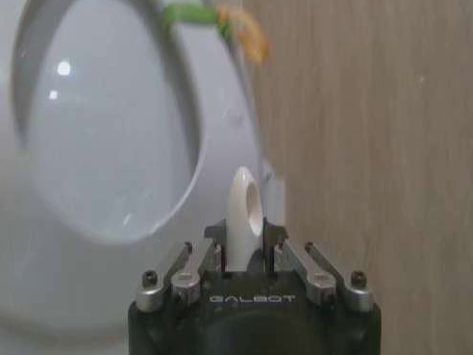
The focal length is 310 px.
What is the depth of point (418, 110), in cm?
55.6
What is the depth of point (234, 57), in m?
0.48
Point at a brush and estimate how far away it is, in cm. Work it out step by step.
Position in the image: (242, 227)
Edges: (226, 219), (262, 220)
Apparent size = sqrt((262 - 226)**2 + (220 - 219)**2) = 36 px
True size ~ 2.2 cm
Distance = focal length * true size / apparent size = 310 * 2.2 / 36 = 18.9 cm
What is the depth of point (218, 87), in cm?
43.1
